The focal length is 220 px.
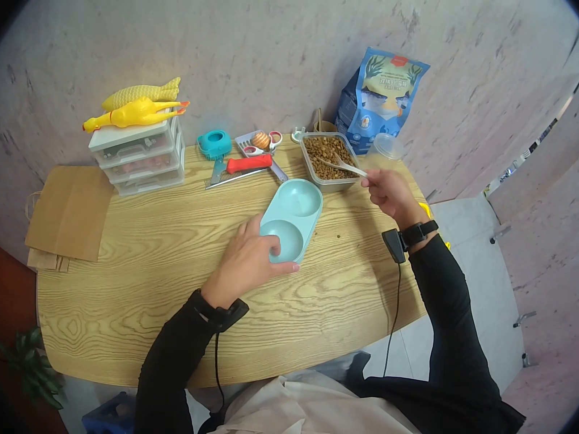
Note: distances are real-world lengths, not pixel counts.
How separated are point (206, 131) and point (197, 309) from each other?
0.462m

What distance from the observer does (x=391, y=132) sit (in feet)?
1.892

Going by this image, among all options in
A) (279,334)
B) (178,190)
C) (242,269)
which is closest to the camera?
(242,269)

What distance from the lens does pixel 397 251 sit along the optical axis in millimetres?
398

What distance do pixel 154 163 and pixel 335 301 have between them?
1.628 feet

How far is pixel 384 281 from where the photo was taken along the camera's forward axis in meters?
0.459

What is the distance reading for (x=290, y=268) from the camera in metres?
0.399

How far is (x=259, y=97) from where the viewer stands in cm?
51.0

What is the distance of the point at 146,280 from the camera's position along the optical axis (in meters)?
0.382

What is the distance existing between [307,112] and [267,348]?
0.598 metres

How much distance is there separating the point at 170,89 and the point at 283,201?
1.189 ft

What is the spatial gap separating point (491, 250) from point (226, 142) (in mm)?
2357

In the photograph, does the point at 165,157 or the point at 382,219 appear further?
the point at 382,219

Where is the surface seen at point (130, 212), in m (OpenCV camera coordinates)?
(-0.392, -0.009, 0.448)

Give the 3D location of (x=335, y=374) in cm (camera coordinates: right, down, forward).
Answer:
(10.9, 39.5, 44.6)

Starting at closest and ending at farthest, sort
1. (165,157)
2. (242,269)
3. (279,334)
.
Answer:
(242,269)
(279,334)
(165,157)

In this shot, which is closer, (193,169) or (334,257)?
(334,257)

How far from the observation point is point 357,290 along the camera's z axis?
44.2cm

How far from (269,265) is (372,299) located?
0.245 meters

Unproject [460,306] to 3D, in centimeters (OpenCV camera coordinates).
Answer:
(29.5, 15.9, 28.0)

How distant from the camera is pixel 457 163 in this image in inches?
43.24

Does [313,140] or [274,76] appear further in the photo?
[313,140]

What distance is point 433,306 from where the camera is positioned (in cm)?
33.2
